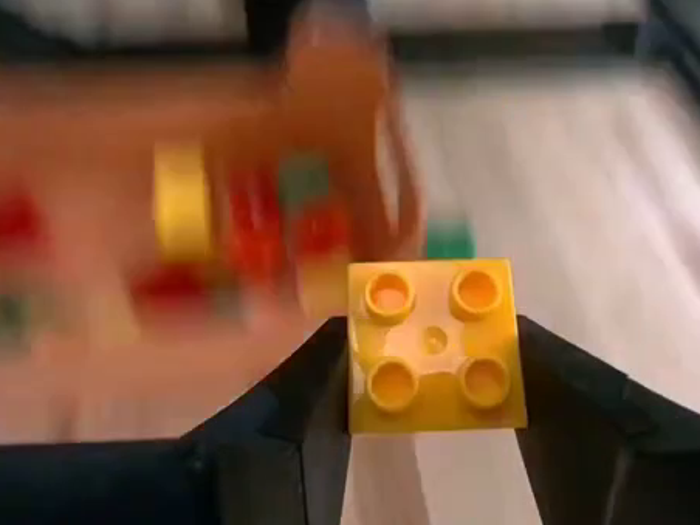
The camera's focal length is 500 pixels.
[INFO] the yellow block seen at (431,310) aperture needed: 0.03 m
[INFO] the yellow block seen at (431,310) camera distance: 0.09 m
